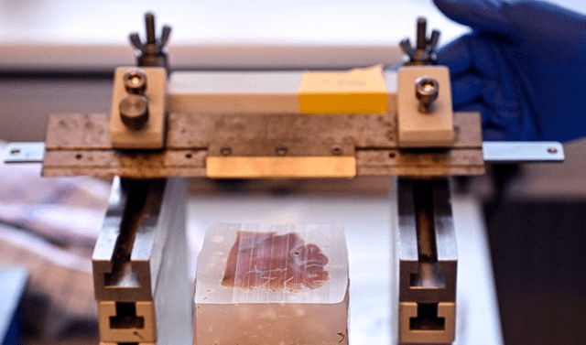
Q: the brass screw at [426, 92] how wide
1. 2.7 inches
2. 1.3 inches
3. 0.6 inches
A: 3
